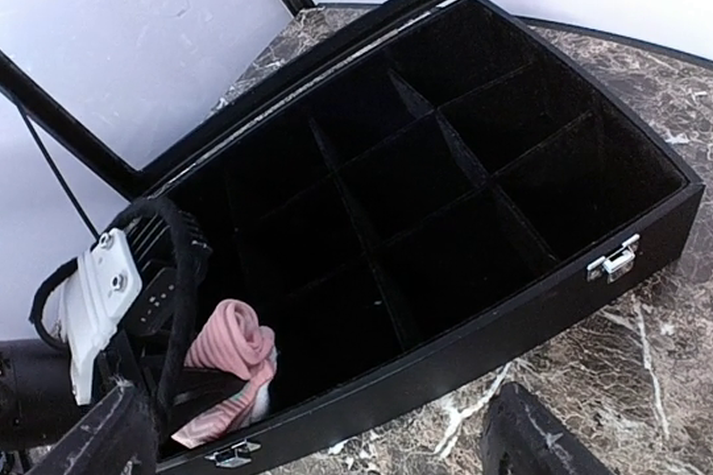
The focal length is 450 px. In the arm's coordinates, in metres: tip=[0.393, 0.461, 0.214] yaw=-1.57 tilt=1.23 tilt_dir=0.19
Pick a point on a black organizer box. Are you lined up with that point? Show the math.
Black organizer box: pixel (439, 214)
Where the gripper would land if lowered straight down: (483, 473)
Offset right in the image ~ 0.005 m (measured parallel to the ground, though from here the point appears left of the landing spot)
Offset up in the image ~ 0.139 m
Image right, in the arm's axes = (cos(yaw), sin(yaw)) = (cos(-1.57), sin(-1.57)) = (0.001, -1.000)
Image up, in the arm's axes = (-sin(yaw), cos(yaw)) = (1.000, 0.001)
Move = offset right * image right + offset up * image up = 0.005 * (0.001, -1.000) + 0.139 * (1.000, 0.001) = (0.139, -0.005) m
Target = tip + move = (0.393, 0.461) + (0.139, -0.005) = (0.532, 0.456) m
Distance to move = sqrt(0.139**2 + (-0.005)**2) = 0.139 m
Lined up (within 0.02 m)? 0.139 >= 0.02, so no
